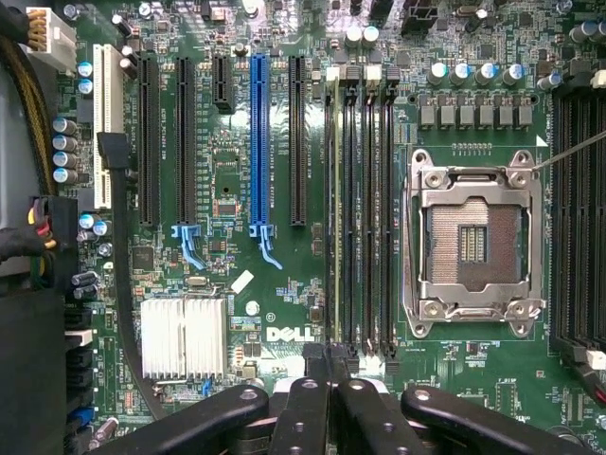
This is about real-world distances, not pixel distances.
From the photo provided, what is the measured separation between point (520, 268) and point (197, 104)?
0.652ft

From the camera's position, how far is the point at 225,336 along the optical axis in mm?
203

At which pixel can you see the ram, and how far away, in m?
(331, 209), 0.203 m

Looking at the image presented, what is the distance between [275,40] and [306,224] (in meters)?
0.103

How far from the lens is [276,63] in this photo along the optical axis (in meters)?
0.205

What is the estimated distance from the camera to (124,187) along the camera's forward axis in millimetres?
192

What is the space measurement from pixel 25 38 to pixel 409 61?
18.7cm

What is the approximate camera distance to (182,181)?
0.200 m

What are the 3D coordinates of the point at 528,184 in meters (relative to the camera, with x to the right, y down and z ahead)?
(0.122, -0.026, 0.199)

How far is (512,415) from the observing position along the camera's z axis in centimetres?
20.6

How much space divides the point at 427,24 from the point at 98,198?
19.6 cm

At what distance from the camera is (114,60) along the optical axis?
0.194 metres

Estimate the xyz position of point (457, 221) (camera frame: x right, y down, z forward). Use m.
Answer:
(0.084, -0.006, 0.202)

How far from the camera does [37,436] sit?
0.547 ft

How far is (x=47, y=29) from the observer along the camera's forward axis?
183 millimetres
